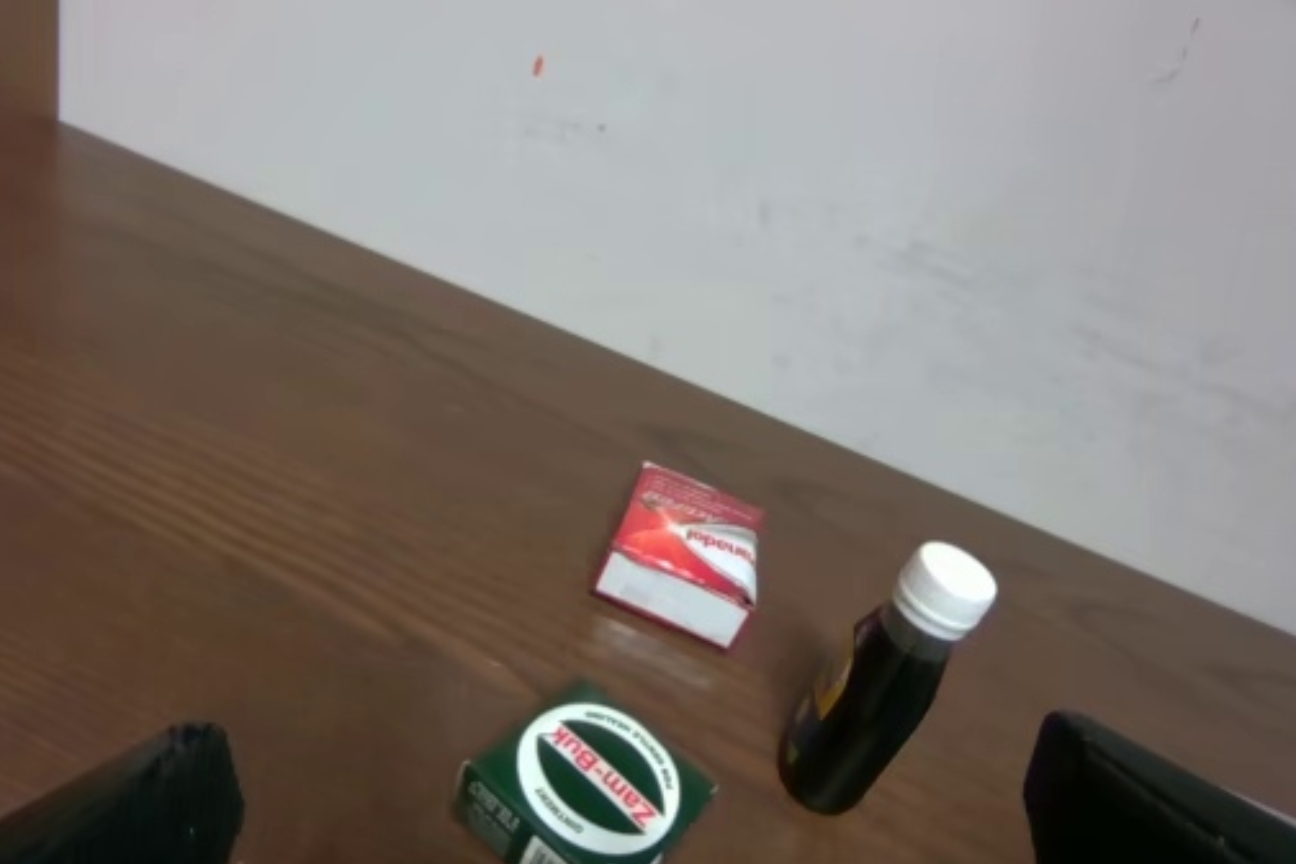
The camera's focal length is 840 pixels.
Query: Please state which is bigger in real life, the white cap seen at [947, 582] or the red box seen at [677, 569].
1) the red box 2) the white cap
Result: 1)
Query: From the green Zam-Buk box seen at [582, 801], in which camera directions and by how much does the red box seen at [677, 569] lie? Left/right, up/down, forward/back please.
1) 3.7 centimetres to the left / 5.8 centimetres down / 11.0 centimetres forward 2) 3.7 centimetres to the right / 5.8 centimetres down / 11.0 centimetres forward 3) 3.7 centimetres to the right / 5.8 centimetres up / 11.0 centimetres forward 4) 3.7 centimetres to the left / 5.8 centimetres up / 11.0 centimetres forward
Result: 3)
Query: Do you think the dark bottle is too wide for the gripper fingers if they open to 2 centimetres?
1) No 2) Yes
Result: 2)
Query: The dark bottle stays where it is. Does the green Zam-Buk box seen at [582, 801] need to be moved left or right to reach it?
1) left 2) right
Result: 2)
